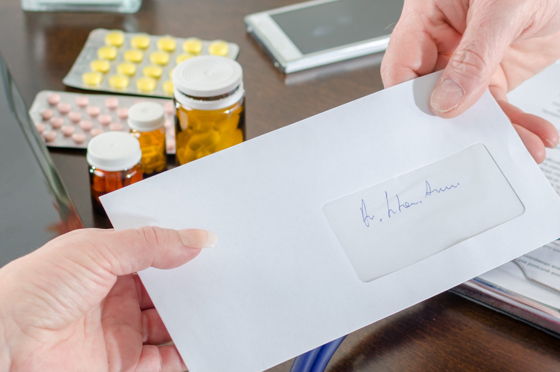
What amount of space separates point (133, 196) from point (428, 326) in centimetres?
22

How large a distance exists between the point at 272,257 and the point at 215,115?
0.18 metres

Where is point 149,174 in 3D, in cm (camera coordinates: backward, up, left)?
(-73, 1, 11)

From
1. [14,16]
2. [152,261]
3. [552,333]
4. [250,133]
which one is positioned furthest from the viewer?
[14,16]

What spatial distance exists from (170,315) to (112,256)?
0.17 feet

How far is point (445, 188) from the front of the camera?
0.59m

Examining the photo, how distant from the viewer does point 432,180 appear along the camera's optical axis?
1.94 feet

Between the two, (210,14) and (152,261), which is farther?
(210,14)

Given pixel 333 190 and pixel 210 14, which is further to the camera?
pixel 210 14

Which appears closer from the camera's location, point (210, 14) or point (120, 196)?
point (120, 196)

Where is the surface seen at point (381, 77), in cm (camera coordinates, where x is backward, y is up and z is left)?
(-78, 9, -9)

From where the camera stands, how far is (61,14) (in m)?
0.95

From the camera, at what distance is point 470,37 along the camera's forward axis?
65cm

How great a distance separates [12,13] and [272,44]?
279 millimetres

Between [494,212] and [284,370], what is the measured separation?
174 millimetres

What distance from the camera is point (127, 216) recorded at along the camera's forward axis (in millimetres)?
536

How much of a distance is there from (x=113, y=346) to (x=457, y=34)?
1.25 feet

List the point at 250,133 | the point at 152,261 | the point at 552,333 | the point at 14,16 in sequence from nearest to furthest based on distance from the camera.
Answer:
the point at 152,261 < the point at 552,333 < the point at 250,133 < the point at 14,16

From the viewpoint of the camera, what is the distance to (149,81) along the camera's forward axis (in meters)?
0.84

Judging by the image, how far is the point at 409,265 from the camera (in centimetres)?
57

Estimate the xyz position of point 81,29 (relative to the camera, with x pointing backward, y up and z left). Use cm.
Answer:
(-92, 16, 20)

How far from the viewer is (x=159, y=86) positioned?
0.84 meters

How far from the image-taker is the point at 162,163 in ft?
2.40
